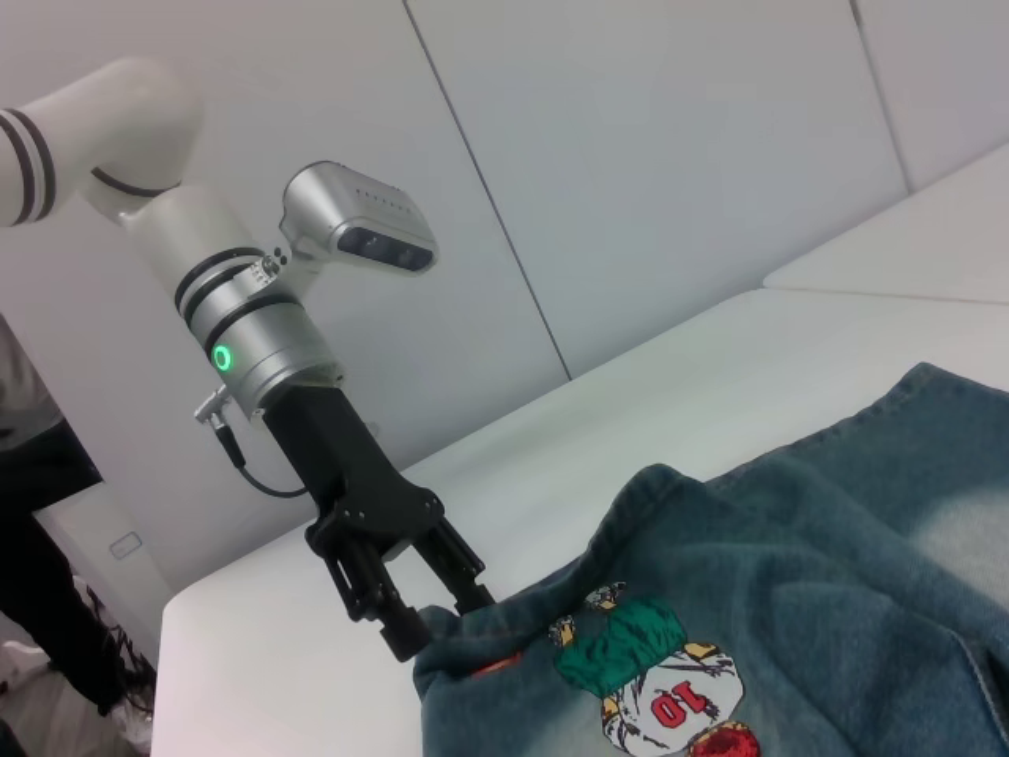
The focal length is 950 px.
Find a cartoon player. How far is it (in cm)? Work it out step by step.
Position in the image: (670, 693)
Edges: (602, 728), (715, 645)
Span in the image = √((715 − 602)² + (728 − 645)²) = 140 px
True span ≈ 6.0 cm
Distance from the camera = focal length × true span / span in the image = 950 × 6.0 / 140 = 40.7 cm
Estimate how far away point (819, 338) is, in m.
0.705
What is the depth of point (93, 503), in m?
1.587
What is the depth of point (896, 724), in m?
0.304
